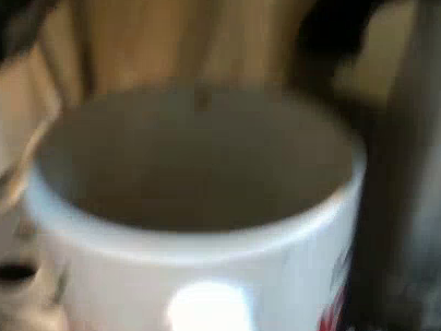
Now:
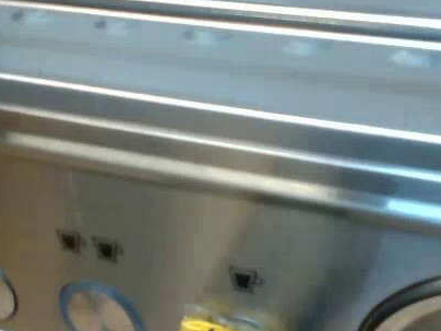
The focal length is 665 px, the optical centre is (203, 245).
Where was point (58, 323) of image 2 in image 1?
out of view
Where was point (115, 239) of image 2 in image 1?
out of view
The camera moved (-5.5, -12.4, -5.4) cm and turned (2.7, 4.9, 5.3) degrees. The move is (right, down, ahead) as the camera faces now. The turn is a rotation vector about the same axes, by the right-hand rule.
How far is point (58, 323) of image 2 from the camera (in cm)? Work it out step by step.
Same point in image 1: out of view, so can't triangulate
Estimated depth ≈ 13.9 cm
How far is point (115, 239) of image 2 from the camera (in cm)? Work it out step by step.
Same point in image 1: out of view, so can't triangulate
Estimated depth ≈ 12.2 cm
